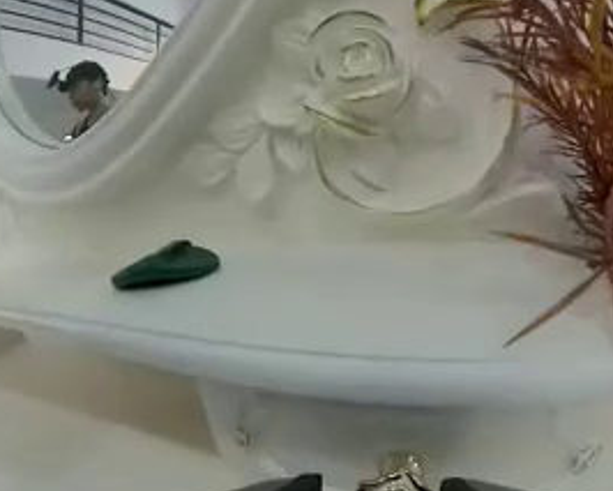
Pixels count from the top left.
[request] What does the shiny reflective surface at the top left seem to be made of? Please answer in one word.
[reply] Glass
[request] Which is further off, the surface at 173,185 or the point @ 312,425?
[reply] the surface at 173,185
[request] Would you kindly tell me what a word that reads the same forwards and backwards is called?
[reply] A palindrome
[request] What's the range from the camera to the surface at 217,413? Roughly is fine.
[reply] 123 mm
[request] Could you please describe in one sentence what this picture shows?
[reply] It shows a pale, ornately carved piece of furniture with a mirror, a small dark object on its ledge, and a spiky reddish plant on the right.
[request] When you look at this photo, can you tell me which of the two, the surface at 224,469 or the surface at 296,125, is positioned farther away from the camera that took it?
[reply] the surface at 296,125
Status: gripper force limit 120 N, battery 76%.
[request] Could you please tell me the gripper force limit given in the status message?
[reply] The gripper force limit is 120 N.
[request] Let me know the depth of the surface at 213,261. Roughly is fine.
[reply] 179 mm
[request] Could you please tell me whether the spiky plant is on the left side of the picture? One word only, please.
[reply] Right
